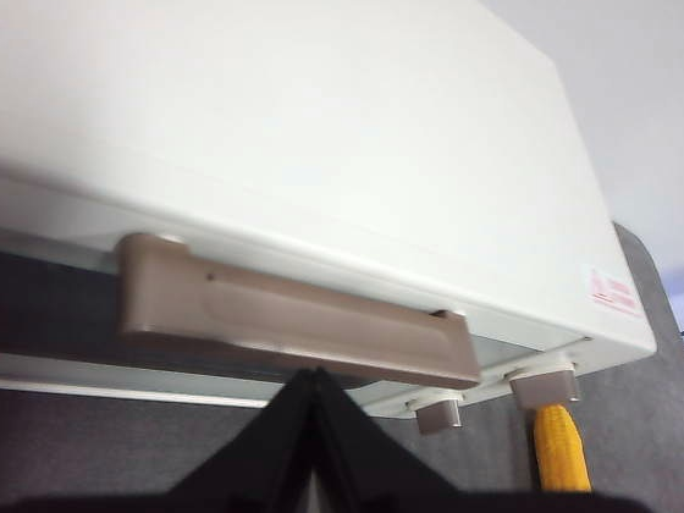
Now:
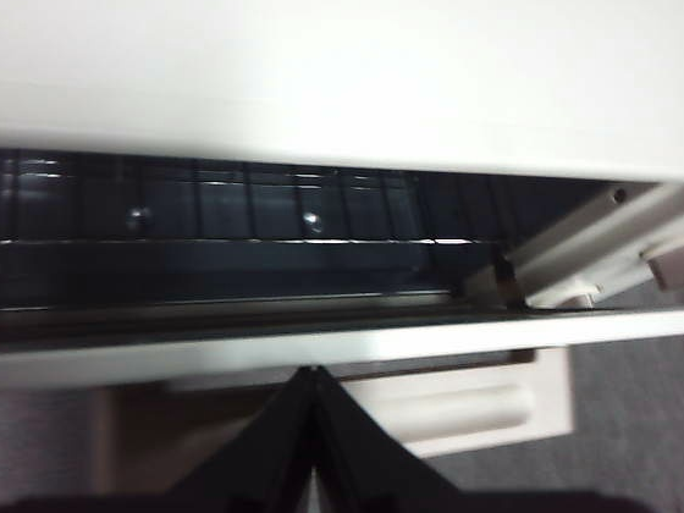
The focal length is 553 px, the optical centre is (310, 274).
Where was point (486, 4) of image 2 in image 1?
[408, 199]
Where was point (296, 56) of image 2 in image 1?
[291, 212]
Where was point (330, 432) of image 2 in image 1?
on the gripper
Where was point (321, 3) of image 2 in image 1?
[310, 177]
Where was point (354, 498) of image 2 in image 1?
on the gripper
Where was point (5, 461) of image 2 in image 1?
out of view
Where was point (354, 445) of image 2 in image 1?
on the gripper
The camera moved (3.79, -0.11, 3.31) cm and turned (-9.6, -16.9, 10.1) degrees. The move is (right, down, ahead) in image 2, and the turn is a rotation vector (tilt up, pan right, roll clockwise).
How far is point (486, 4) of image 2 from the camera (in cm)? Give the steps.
Same point in image 1: (408, 199)
Lens distortion: small
Corrected for the turn = (408, 199) rotated by (9.6, 16.9, -10.1) degrees = (573, 54)
Parallax in x = 573 - 486 = 87 px
Pixels from centre = 573 - 310 = 263 px
Depth = (focal length * move right - pixels from centre * move ahead) / parallax = (553 * 3.79 - 263 * 3.31) / 87 = (2095.87 - 870.53) / 87 = 1225.34 / 87 = 14.1 cm
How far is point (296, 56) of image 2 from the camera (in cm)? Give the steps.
Same point in image 1: (291, 212)
Lens distortion: small
Corrected for the turn = (291, 212) rotated by (9.6, 16.9, -10.1) degrees = (439, 101)
Parallax in x = 439 - 296 = 143 px
Pixels from centre = 439 - 310 = 129 px
Depth = (focal length * move right - pixels from centre * move ahead) / parallax = (553 * 3.79 - 129 * 3.31) / 143 = (2095.87 - 426.99) / 143 = 1668.88 / 143 = 11.7 cm
